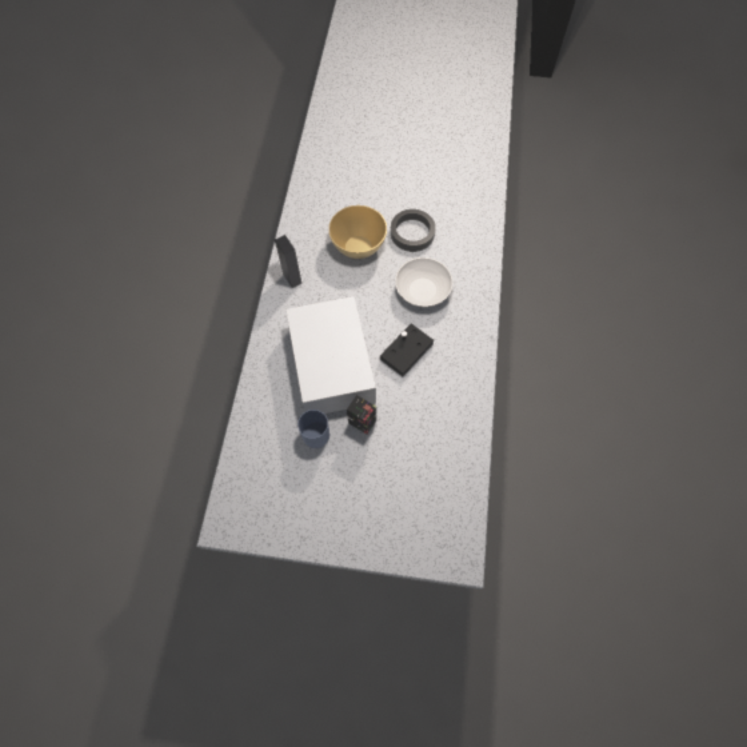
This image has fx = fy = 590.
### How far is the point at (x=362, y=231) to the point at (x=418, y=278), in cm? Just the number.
17.1

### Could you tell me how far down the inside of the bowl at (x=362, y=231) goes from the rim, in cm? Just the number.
6.4

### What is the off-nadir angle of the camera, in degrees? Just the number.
24

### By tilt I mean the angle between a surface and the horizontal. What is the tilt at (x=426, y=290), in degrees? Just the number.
0

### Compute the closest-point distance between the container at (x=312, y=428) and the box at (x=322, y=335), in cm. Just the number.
1.2

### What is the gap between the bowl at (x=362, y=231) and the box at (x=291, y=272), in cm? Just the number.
9.0

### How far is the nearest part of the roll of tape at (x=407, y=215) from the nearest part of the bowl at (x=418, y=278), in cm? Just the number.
4.4

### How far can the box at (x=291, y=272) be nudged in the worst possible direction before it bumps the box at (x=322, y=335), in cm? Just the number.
9.5

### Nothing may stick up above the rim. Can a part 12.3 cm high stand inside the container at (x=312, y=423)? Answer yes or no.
no

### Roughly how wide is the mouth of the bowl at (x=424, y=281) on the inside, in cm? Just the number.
11.5

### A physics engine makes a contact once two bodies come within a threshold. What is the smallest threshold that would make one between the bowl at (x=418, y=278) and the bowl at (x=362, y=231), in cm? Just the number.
6.1

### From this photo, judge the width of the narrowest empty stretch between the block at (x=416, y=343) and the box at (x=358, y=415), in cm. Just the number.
10.5

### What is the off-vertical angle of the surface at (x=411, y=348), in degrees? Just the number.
88

